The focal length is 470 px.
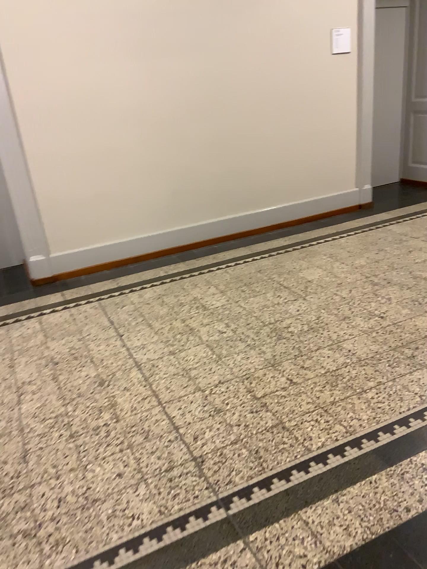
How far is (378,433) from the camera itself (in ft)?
6.18

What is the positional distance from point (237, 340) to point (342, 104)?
307cm

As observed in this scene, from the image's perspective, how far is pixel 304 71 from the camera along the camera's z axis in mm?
4379

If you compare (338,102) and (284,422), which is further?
(338,102)

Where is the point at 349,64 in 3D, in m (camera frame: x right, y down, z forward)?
(1.31, -2.06, 4.55)

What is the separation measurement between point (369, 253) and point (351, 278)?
0.52 m

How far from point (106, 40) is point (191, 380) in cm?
270

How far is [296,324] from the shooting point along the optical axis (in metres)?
2.82

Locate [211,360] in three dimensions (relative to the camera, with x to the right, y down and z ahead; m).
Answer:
(-0.01, 0.44, 2.53)

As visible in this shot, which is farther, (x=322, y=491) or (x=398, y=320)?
(x=398, y=320)

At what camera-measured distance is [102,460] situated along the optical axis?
6.25 feet

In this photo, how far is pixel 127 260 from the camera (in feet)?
13.6

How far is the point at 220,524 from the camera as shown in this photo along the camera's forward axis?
156 cm

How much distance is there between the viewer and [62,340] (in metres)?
2.91

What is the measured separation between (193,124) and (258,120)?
0.64m

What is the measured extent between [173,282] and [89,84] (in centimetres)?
165

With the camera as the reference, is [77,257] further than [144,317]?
Yes

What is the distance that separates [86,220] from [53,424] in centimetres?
216

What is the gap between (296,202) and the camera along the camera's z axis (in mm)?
4762

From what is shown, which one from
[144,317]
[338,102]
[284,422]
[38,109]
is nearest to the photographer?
[284,422]

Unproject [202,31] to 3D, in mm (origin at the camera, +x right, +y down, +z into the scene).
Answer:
(-83, -2026, 3877)

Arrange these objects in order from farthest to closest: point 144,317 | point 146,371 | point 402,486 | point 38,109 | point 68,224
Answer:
point 68,224 → point 38,109 → point 144,317 → point 146,371 → point 402,486

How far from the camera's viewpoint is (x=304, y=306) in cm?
302
